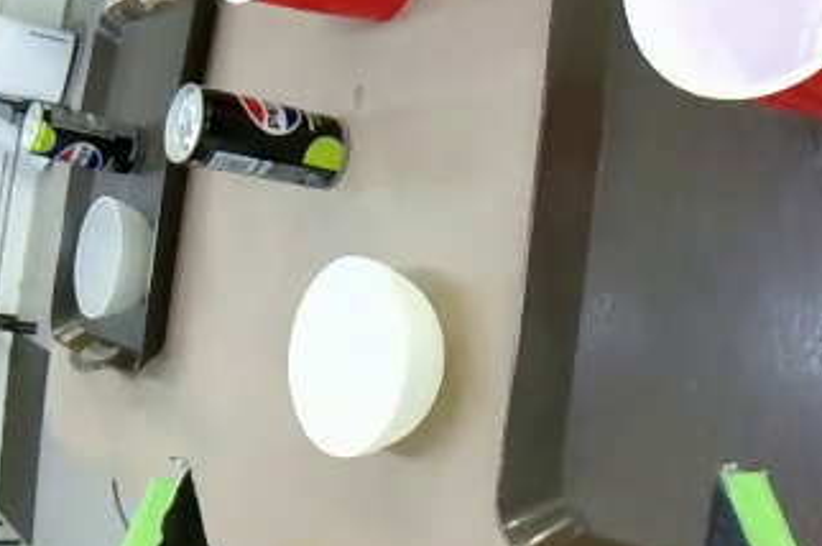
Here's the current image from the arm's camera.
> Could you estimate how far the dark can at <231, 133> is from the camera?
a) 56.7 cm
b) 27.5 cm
a
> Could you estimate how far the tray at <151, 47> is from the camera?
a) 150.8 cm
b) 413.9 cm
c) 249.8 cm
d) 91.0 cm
d
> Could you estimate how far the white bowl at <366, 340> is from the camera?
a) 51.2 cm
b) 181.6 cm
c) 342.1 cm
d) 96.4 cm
a
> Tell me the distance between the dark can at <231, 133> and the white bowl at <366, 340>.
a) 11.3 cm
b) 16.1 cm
b
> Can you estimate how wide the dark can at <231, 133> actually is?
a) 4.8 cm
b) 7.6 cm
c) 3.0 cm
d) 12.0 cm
a
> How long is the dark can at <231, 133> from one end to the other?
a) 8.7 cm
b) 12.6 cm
b
